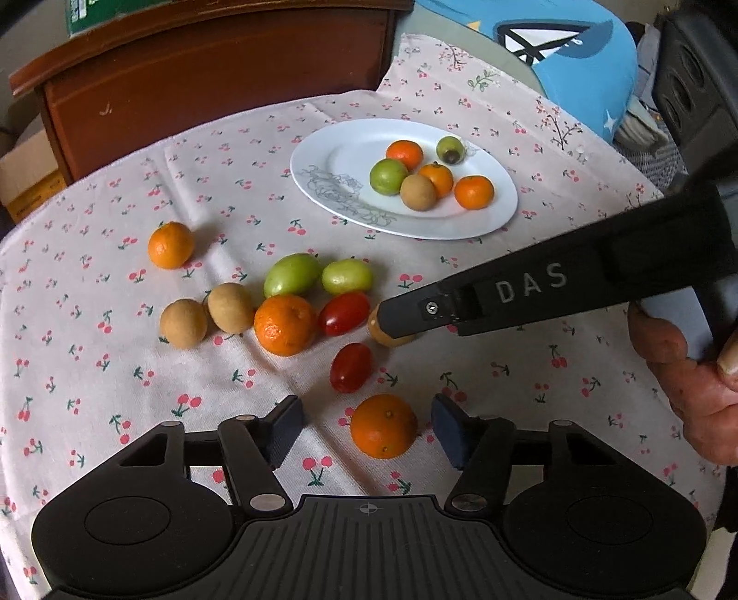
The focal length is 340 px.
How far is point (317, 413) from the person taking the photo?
16.5 centimetres

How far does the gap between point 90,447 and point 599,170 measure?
0.480 meters

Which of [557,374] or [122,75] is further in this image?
[122,75]

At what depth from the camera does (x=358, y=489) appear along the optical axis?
0.145m

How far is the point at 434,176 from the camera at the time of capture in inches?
10.11

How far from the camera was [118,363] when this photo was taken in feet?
0.535

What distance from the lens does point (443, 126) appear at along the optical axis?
378mm

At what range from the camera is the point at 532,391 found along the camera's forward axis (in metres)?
0.181

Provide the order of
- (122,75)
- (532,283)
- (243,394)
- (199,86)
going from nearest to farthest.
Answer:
1. (532,283)
2. (243,394)
3. (122,75)
4. (199,86)

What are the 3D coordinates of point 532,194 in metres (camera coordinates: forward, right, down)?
(0.308, 0.166, -0.128)

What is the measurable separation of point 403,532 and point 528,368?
164 millimetres

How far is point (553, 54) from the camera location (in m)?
0.237

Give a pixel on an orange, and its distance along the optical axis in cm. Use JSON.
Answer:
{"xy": [384, 426], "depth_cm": 14.3}

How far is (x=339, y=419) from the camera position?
16.4 cm

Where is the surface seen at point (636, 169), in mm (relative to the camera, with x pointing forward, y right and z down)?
(252, 276, -155)

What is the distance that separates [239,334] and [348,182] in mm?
162

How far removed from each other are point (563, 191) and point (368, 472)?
0.344 metres

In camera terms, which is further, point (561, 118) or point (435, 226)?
point (561, 118)
